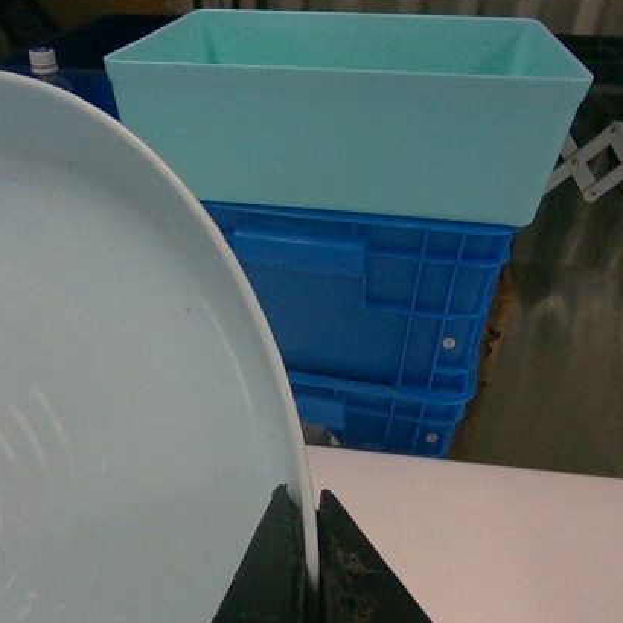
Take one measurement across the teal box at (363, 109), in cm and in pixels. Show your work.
Physical size ~ 30.9 cm
Edges: (113, 87), (569, 127)
Size in pixels = sqrt((569 - 113)**2 + (127 - 87)**2) = 458 px
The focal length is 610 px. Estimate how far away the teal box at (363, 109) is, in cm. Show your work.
Distance from the camera = focal length * physical size / size in pixels = 610 * 30.9 / 458 = 41.2 cm
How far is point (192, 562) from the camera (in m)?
0.11
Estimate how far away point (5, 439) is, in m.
0.13
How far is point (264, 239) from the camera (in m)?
0.48
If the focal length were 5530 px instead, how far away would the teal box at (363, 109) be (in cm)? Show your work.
Distance from the camera = focal length * physical size / size in pixels = 5530 * 30.9 / 458 = 373.1 cm
